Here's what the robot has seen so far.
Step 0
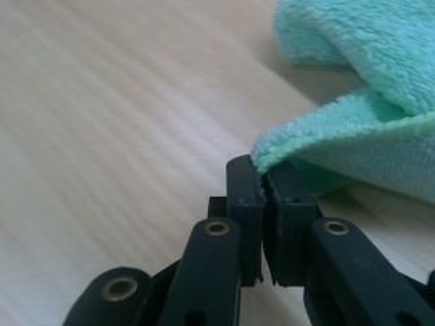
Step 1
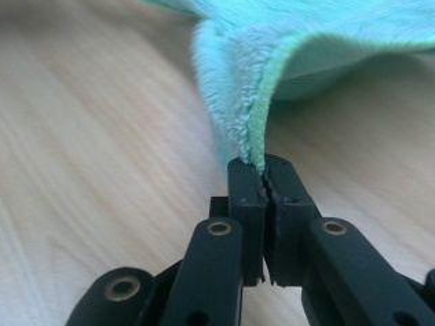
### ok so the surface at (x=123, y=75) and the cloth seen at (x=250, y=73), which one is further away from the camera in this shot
Looks like the surface at (x=123, y=75).

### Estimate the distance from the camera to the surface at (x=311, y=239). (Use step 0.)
It's roughly 0.070 metres from the lens.

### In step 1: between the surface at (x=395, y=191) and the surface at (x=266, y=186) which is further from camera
The surface at (x=395, y=191) is the farther one.

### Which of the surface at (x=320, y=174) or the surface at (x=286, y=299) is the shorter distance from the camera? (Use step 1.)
Closer: the surface at (x=286, y=299)

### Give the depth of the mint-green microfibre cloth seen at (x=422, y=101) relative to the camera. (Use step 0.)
Estimated at 0.091 metres.

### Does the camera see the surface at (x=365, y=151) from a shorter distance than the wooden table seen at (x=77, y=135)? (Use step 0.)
yes

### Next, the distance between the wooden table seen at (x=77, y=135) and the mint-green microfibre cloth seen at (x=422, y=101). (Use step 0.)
Roughly 0.148 metres.

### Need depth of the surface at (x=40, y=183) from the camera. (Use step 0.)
0.143 metres, roughly.

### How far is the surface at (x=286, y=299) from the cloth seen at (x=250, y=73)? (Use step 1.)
About 0.101 metres, straight-line.

